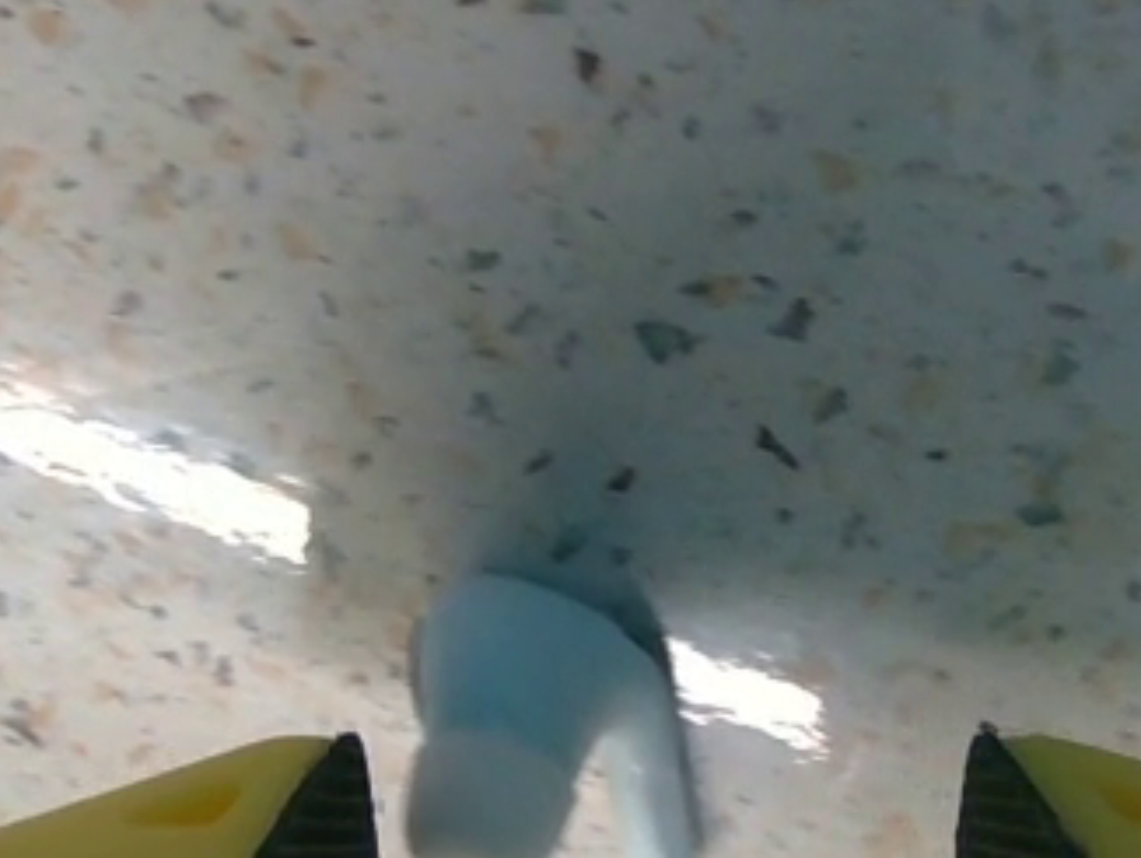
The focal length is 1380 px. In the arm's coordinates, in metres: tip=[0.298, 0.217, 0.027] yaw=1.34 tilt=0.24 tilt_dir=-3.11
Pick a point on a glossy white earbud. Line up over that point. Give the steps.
Glossy white earbud: pixel (537, 733)
Spot straight below the gripper: (673, 687)
Gap right in the picture ~ -0.009 m
Gap up in the picture ~ 0.003 m
Picture right, in the arm's axes = (cos(yaw), sin(yaw)) = (cos(1.34), sin(1.34)) = (0.229, 0.973)
Picture up, in the arm's axes = (-sin(yaw), cos(yaw)) = (-0.973, 0.229)
Move = gap right * picture right + gap up * picture up = -0.009 * (0.229, 0.973) + 0.003 * (-0.973, 0.229) = (-0.005, -0.008) m
Goal = tip + move = (0.298, 0.217) + (-0.005, -0.008) = (0.293, 0.209) m
Length of the move = sqrt((-0.005)**2 + (-0.008)**2) = 0.009 m
Lined up before moving (within 0.02 m)? 0.009 < 0.02, so yes
